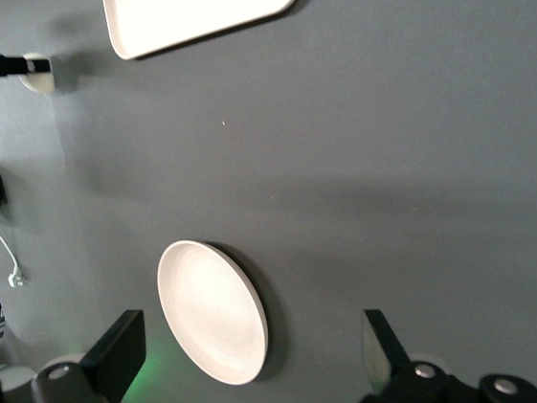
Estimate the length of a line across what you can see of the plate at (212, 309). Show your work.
Actual size ~ 19.7 cm
Opposite edges: (178, 241), (249, 382)
Size in pixels = sqrt((249 - 178)**2 + (382 - 241)**2) = 158 px
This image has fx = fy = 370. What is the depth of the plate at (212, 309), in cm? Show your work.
Distance from the camera = focal length * actual size / size in pixels = 370 * 19.7 / 158 = 46.1 cm
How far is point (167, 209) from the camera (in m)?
0.518
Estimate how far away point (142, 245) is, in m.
0.581
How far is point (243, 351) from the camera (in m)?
0.477
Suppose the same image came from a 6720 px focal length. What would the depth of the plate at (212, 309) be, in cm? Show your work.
Distance from the camera = focal length * actual size / size in pixels = 6720 * 19.7 / 158 = 837.9 cm
